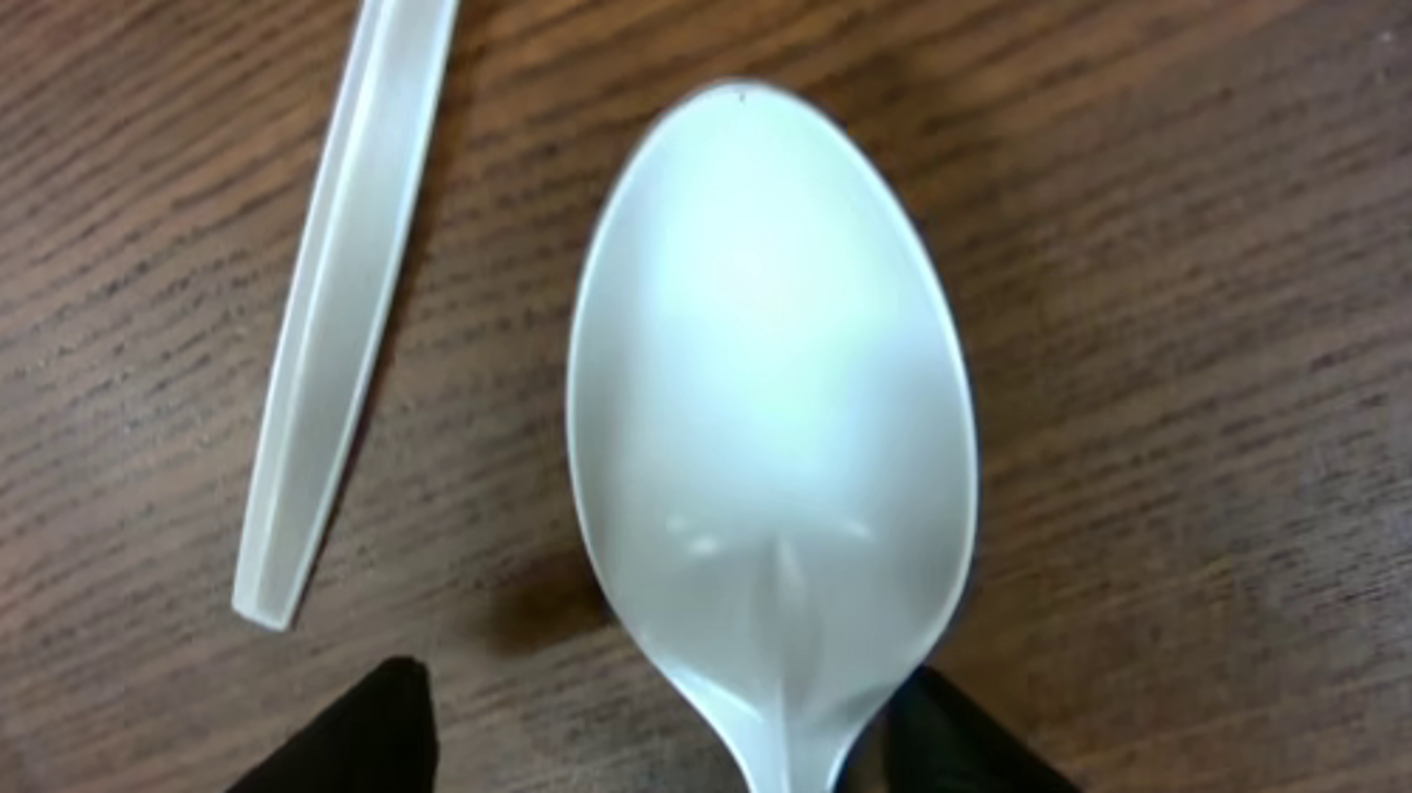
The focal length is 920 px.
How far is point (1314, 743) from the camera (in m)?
0.091
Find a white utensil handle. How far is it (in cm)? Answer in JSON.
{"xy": [362, 207], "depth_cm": 9.8}
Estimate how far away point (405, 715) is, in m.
0.084
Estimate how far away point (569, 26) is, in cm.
9.2
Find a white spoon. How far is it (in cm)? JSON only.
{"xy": [769, 416], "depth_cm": 8.6}
